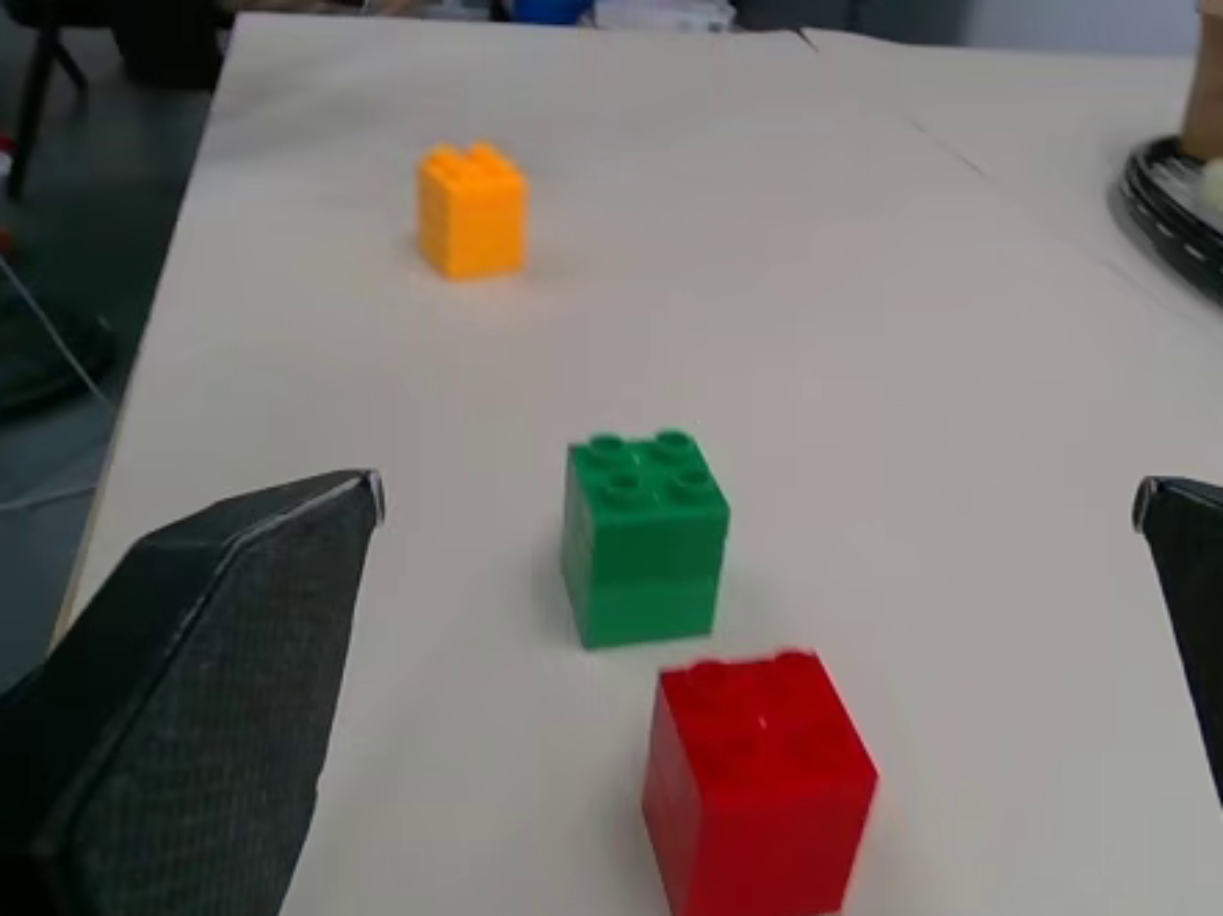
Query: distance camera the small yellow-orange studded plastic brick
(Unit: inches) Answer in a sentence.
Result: That's 15.1 inches.
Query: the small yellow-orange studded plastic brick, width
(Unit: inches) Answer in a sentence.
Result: It's about 1.5 inches across.
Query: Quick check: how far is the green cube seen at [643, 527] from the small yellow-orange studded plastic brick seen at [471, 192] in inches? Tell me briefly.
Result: 7.9 inches
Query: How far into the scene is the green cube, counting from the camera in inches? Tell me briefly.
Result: 8.9 inches from the camera.
